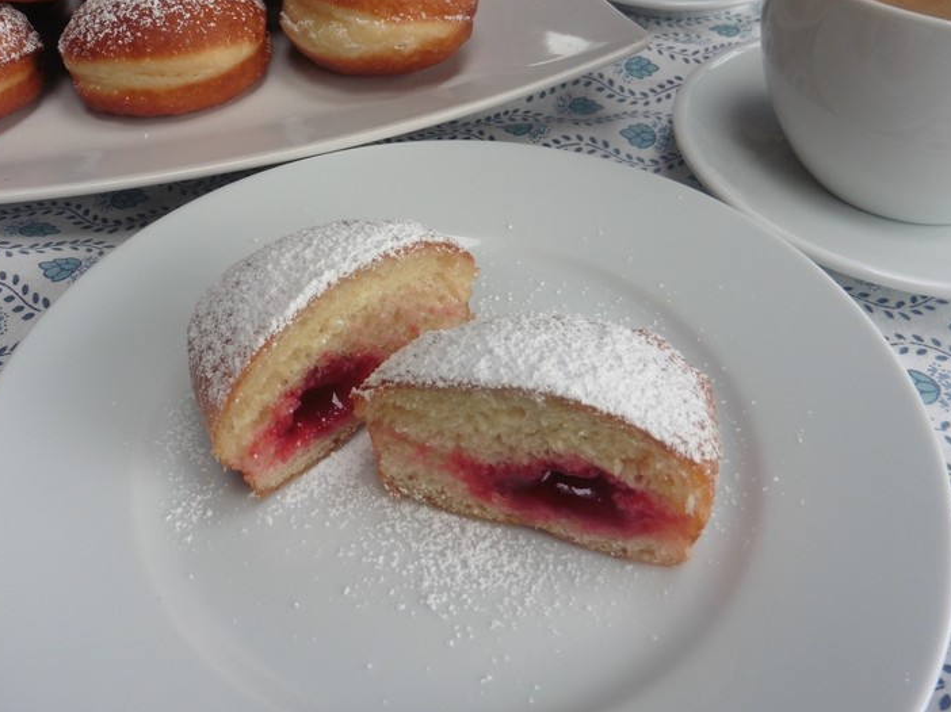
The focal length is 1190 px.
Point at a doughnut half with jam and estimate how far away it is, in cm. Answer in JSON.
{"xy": [550, 431], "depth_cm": 26.1}
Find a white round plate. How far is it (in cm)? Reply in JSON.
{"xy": [668, 0], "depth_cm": 42.1}
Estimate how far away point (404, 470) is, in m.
0.27
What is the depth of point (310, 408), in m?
0.28
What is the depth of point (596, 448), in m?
0.26
